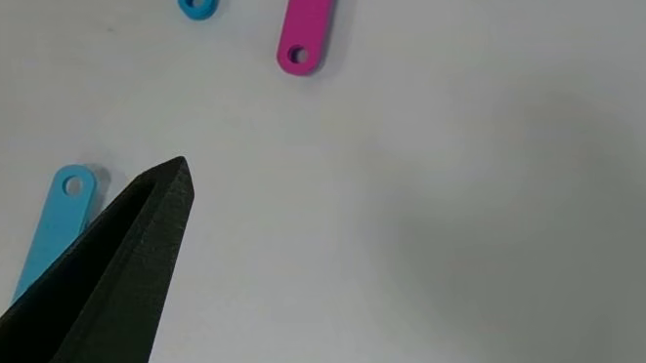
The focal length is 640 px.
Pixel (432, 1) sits 12 inches from the camera.
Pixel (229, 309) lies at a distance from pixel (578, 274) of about 6 inches.
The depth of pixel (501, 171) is 11 inches.
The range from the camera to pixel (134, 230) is 4 inches.
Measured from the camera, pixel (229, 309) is 11 inches away.
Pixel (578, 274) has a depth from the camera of 11 inches.
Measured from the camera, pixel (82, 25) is 13 inches away.
